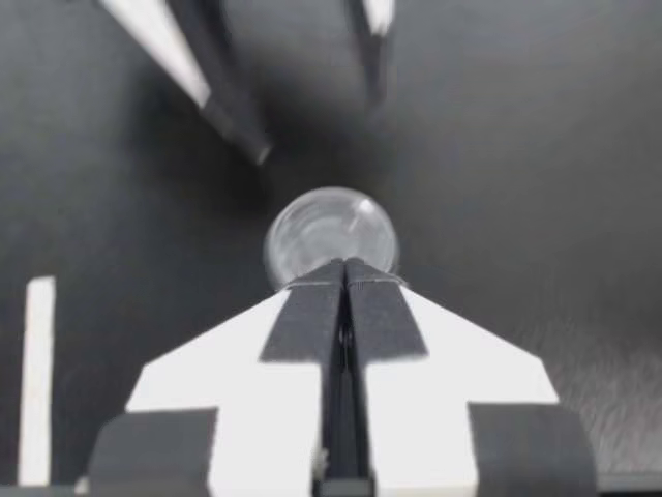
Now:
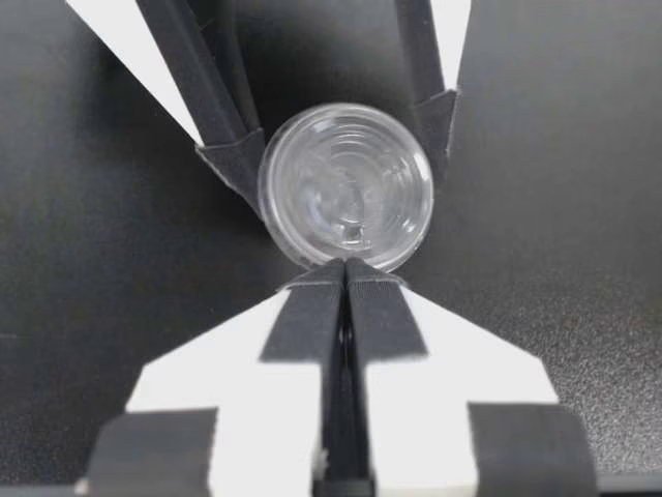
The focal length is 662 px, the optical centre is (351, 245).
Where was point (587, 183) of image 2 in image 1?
[527, 223]
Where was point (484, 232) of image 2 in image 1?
[449, 265]
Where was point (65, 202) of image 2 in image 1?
[133, 262]
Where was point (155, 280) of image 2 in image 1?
[202, 315]
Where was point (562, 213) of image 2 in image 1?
[508, 247]
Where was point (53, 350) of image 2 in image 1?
[131, 371]
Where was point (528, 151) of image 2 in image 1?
[480, 201]
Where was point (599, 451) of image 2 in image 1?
hidden
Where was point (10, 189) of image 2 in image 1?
[93, 255]
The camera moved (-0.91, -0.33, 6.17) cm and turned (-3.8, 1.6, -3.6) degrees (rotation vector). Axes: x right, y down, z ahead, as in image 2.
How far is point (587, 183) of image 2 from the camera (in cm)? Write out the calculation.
Match in image 1: (527, 223)
Lens distortion: small
Without the rotation = (527, 223) rotated by (3.8, -1.6, 3.6) degrees = (510, 190)
Disparity in x = 510 - 587 = -77 px
Pixels from centre = 510 - 351 = 159 px
Depth = (focal length · move right - pixels from centre · move ahead) / disparity = (662 · (-0.91) - 159 · 6.17) / (-77) = (-602.42 - 981.03) / (-77) = -1583.45 / (-77) = 20.6 cm
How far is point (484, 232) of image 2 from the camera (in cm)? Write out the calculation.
Match in image 1: (449, 265)
Lens distortion: small
Without the rotation = (449, 265) rotated by (3.8, -1.6, 3.6) degrees = (430, 227)
Disparity in x = 430 - 484 = -54 px
Pixels from centre = 430 - 351 = 79 px
Depth = (focal length · move right - pixels from centre · move ahead) / disparity = (662 · (-0.91) - 79 · 6.17) / (-54) = (-602.42 - 487.43) / (-54) = -1089.85 / (-54) = 20.2 cm
